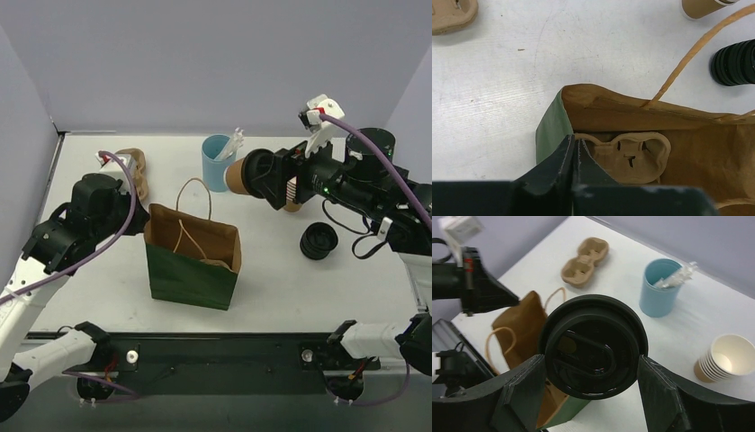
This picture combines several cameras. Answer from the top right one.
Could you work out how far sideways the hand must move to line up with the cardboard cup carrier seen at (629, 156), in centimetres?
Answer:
Right by 8.8cm.
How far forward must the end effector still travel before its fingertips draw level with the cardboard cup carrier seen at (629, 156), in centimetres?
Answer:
12.1cm.
